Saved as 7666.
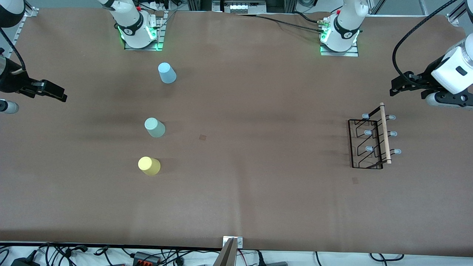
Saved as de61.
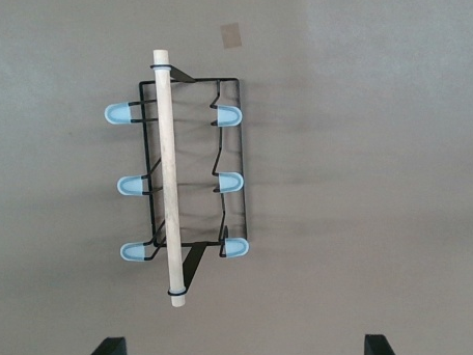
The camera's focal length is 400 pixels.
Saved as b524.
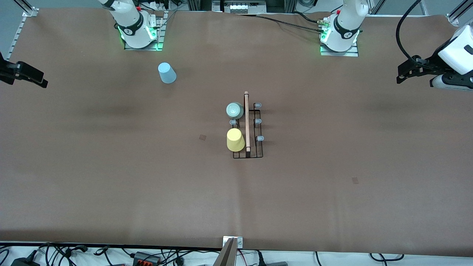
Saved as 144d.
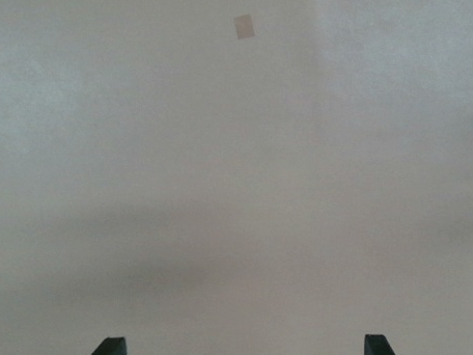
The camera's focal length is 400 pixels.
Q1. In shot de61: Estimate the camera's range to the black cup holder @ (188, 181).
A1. Around 57.0 cm.

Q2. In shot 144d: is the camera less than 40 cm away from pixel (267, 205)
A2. no

